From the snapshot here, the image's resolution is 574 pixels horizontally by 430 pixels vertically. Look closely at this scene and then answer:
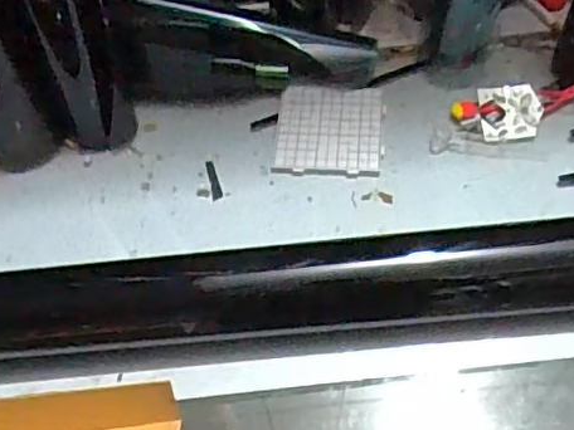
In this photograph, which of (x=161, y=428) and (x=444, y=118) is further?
(x=444, y=118)

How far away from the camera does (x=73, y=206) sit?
3.120 ft

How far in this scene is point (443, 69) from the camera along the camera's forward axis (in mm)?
1013

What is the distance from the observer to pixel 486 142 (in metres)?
0.95

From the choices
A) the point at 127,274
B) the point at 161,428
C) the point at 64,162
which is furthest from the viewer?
the point at 64,162

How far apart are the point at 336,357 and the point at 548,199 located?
0.34m

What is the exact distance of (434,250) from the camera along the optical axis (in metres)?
0.91

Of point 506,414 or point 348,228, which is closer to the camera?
point 506,414

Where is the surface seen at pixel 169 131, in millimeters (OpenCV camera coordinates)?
(-167, -119, 1001)

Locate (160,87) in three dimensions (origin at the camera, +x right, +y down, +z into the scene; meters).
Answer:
(-0.177, -0.179, 0.991)

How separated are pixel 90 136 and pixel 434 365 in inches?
21.80

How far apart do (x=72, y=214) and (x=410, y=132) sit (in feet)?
1.55

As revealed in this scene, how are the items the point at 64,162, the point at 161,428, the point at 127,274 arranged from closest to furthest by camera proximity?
1. the point at 161,428
2. the point at 127,274
3. the point at 64,162

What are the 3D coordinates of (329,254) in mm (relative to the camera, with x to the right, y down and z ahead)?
(55, 52, 908)

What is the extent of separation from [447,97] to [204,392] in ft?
1.74

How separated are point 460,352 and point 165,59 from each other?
1.812ft

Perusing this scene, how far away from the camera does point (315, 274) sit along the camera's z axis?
2.970 ft

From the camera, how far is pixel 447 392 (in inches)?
30.65

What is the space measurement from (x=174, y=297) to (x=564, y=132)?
568mm

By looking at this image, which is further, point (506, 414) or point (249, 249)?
point (249, 249)

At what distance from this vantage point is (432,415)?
30.13 inches

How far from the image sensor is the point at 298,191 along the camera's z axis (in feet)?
3.07

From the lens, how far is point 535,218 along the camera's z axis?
89.1cm
